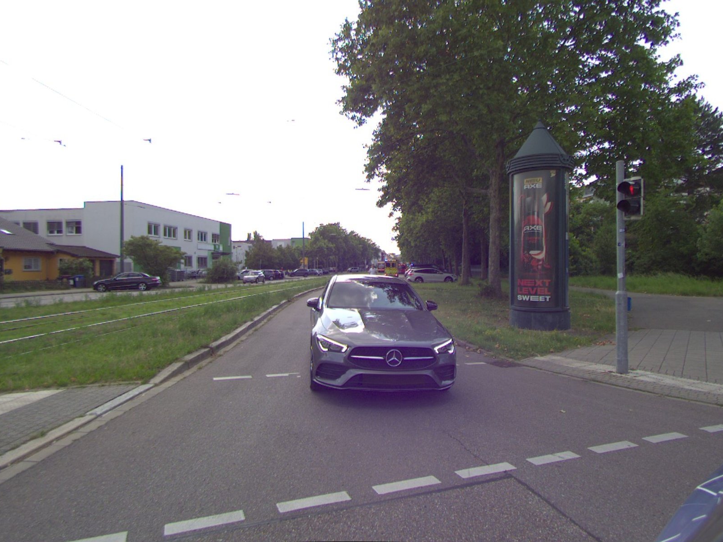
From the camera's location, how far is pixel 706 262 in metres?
32.0

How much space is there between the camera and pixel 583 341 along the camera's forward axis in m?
9.78

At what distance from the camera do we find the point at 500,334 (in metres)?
9.69

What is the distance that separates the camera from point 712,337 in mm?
10544

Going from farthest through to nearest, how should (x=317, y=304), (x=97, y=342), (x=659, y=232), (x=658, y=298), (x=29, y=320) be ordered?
1. (x=659, y=232)
2. (x=658, y=298)
3. (x=29, y=320)
4. (x=97, y=342)
5. (x=317, y=304)

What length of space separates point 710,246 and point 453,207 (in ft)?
57.9

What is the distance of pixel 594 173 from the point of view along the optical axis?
54.7ft

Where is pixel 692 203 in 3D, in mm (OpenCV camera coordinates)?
(28679, -5644, 39429)

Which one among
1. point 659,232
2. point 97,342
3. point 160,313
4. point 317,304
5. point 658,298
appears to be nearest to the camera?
point 317,304

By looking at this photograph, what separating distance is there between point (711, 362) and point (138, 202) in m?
56.6

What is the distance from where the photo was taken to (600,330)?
472 inches

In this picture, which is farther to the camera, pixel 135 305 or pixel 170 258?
pixel 170 258

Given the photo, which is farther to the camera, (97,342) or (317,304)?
(97,342)

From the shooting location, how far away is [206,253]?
71.0m

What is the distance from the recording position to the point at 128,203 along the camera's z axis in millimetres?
51786

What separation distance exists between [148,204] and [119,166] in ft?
45.0

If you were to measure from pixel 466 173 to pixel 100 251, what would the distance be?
42.4 meters

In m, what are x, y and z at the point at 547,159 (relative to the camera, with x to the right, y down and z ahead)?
(4.66, -2.69, 11.33)

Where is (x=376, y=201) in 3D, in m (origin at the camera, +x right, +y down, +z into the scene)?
(0.89, -4.07, 27.17)

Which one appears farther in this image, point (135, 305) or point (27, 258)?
point (27, 258)

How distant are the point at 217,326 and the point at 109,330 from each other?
110 inches

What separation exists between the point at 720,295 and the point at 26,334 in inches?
1117

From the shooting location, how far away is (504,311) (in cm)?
1516
